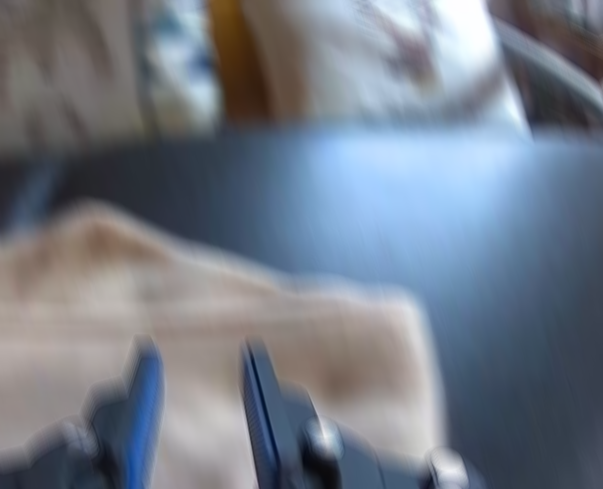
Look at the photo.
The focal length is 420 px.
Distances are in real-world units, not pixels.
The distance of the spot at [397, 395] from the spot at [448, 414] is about 1.2 in.
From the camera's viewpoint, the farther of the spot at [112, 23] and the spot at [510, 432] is the spot at [112, 23].
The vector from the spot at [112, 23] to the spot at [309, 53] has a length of 12.6 in.
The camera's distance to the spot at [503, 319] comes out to 7.6 in.
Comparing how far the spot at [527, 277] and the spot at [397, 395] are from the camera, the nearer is the spot at [397, 395].
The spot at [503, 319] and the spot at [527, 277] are 1.6 in apart.
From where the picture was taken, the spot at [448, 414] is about 6.1 in away.
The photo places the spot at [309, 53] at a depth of 24.3 in.
